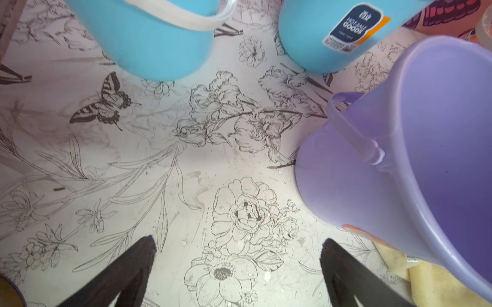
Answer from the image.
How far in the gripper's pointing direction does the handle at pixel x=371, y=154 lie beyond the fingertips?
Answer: About 46 mm.
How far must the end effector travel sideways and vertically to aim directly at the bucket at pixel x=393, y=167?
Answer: 109 mm to the right and 24 mm up.
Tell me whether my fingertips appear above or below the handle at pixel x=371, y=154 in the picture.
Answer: Below.
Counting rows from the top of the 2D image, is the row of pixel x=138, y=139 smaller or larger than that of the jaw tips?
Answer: Smaller.
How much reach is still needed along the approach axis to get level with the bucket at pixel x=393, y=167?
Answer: About 39 mm.
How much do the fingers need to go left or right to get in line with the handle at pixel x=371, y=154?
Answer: 96 mm to the right.
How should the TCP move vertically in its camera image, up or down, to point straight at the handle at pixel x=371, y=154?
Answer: Up.
